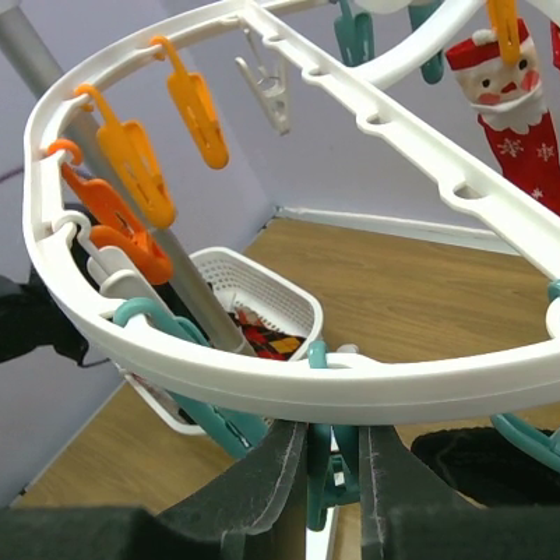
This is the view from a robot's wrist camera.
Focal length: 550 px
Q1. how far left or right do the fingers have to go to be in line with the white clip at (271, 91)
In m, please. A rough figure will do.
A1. Left by 0.05 m

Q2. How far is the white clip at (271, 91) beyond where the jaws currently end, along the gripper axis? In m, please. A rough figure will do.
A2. About 0.26 m

